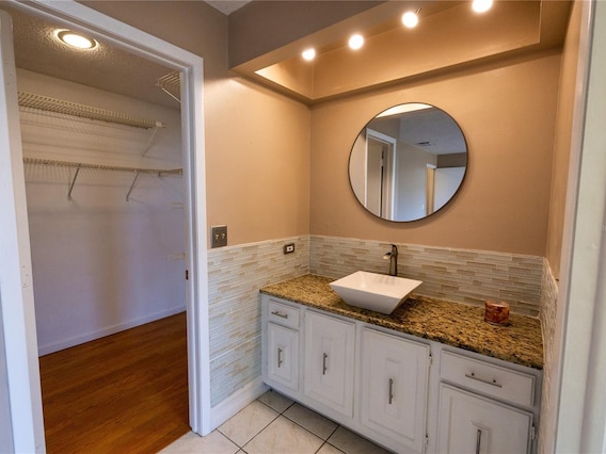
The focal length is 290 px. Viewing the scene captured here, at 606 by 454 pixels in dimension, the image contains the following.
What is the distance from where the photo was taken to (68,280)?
8.40ft

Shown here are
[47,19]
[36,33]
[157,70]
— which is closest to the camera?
[47,19]

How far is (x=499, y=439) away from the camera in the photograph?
1.25 m

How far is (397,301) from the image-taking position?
1.47m

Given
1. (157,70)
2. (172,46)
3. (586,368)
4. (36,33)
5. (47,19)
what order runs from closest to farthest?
(586,368) → (47,19) → (172,46) → (36,33) → (157,70)

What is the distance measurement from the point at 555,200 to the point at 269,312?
1667mm

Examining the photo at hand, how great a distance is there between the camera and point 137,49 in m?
1.33

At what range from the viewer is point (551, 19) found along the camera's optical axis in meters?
1.25

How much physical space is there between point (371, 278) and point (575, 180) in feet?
4.68

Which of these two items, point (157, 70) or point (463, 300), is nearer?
point (463, 300)

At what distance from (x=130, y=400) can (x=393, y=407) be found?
1.76 meters

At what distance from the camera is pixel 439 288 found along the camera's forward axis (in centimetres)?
187

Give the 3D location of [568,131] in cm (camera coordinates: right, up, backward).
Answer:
(91, 33, -102)

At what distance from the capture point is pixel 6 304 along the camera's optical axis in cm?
99

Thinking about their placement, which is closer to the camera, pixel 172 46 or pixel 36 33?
pixel 172 46

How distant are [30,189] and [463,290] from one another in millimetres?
3354

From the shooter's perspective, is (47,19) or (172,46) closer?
(47,19)

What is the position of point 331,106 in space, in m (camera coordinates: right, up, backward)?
(0.22, 0.95, -2.25)

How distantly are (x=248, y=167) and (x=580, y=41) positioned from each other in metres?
1.58

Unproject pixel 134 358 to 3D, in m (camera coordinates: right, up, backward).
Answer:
(-1.48, -1.16, -2.48)

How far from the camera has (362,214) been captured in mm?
2169

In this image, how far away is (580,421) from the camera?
636mm

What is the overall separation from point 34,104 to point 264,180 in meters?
1.96
